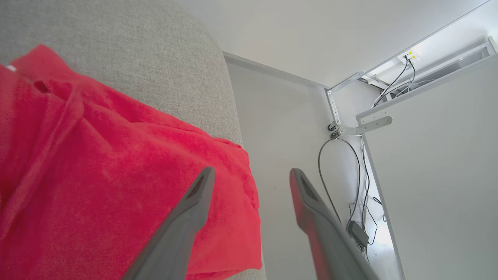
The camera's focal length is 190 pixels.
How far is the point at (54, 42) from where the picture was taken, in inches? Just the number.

6

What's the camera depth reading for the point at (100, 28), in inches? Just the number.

8

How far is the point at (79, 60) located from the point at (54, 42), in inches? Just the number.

1

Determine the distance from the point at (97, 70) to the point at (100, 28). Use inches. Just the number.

2

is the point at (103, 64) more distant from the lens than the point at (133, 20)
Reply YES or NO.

NO

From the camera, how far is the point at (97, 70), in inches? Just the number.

7

